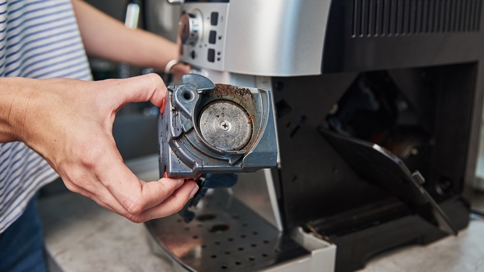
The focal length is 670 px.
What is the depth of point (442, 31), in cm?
74.9
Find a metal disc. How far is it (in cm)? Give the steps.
Pixel: (225, 125)
Edges: (202, 111), (248, 140)
Size in the image = sqrt((248 - 202)**2 + (140 - 111)**2) = 54 px
Actual size ~ 4.6 cm
Distance from the camera = focal length * actual size / size in the image = 670 * 4.6 / 54 = 57.1 cm
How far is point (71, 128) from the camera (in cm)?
56.1
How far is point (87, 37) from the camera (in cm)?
89.7
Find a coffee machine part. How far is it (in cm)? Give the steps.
Pixel: (215, 128)
Edges: (159, 130), (273, 128)
Size in the image = sqrt((273 - 159)**2 + (130 - 128)**2) = 114 px
Actual size ~ 9.6 cm
Distance from the camera = focal length * actual size / size in the image = 670 * 9.6 / 114 = 56.4 cm
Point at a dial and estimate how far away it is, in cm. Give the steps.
Pixel: (190, 28)
Edges: (188, 44), (192, 13)
Size in the image = sqrt((192 - 188)**2 + (44 - 13)**2) = 31 px
Actual size ~ 3.3 cm
Distance from the camera = focal length * actual size / size in the image = 670 * 3.3 / 31 = 71.3 cm
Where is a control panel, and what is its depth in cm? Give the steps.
Pixel: (203, 35)
Edges: (203, 66), (204, 4)
Size in the image = sqrt((204 - 203)**2 + (66 - 4)**2) = 62 px
Actual size ~ 6.6 cm
Distance from the camera = focal length * actual size / size in the image = 670 * 6.6 / 62 = 71.3 cm
